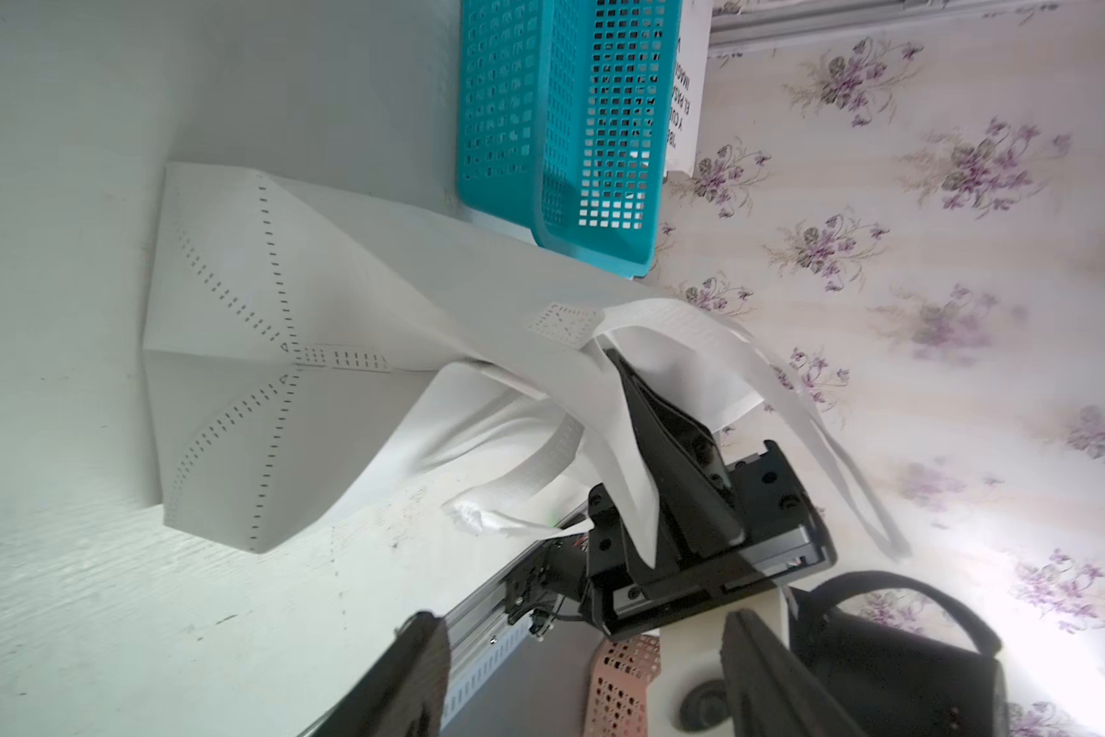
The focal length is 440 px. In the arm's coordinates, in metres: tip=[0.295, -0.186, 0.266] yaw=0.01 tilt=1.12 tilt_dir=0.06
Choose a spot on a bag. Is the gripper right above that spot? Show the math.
Bag: pixel (301, 365)
Spot straight below the gripper: (82, 398)
Offset right in the picture ≈ 0.048 m
Offset up in the picture ≈ 0.013 m
Picture right, in the arm's axes = (cos(yaw), sin(yaw)) = (cos(0.01), sin(0.01)) = (1.000, 0.010)
Picture up, in the arm's axes = (-sin(yaw), cos(yaw)) = (-0.010, 1.000)
Move = offset right × picture right + offset up × picture up = 0.048 × (1.000, 0.010) + 0.013 × (-0.010, 1.000) = (0.048, 0.013) m
Goal = tip + move = (0.295, -0.186) + (0.048, 0.013) = (0.343, -0.173) m
Length of the move = √(0.048² + 0.013²) = 0.050 m
Lined up (within 0.02 m)? 0.050 ≥ 0.02, so no
